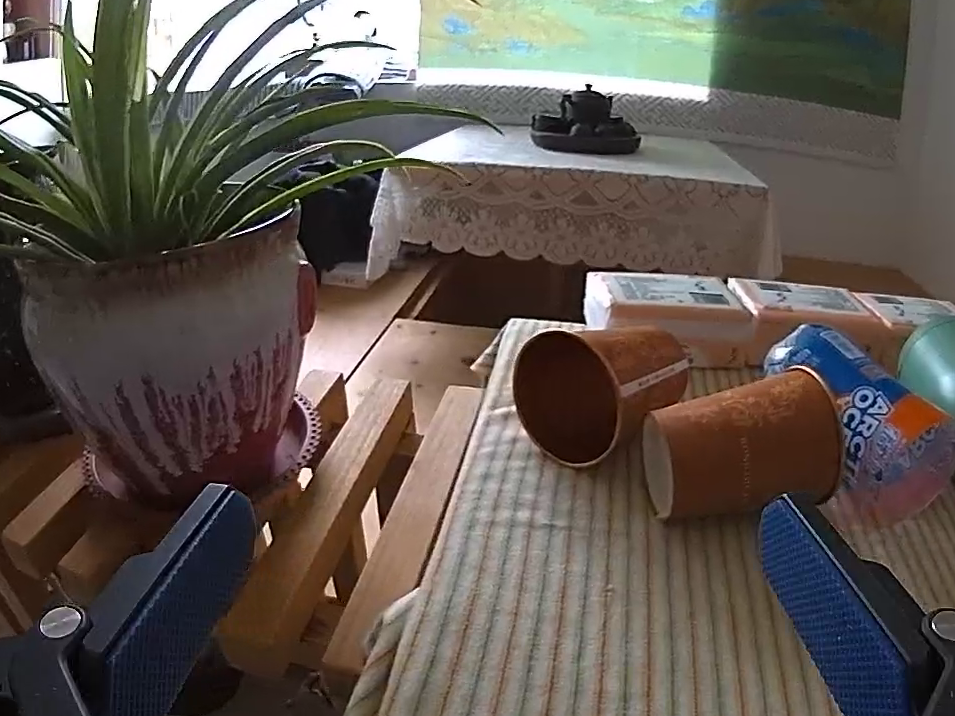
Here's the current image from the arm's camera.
> If you set aside whichever of the potted plant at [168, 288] and the orange paper cup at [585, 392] is farther from the camera, is the orange paper cup what remains?
(1) yes
(2) no
(2)
> Sweeping your eyes across the image from left to right, which do you reach first, the orange paper cup or the potted plant?
(1) the potted plant
(2) the orange paper cup
(1)
> If a robot asked for the item further left, in the camera's view, chose wrongly, which did it take, the orange paper cup or the potted plant?
(1) the potted plant
(2) the orange paper cup
(2)
> Adding atmospheric haze in post, where far objects fade toward gray, which of the potted plant or the orange paper cup would fade more toward gray?
(1) the potted plant
(2) the orange paper cup
(2)
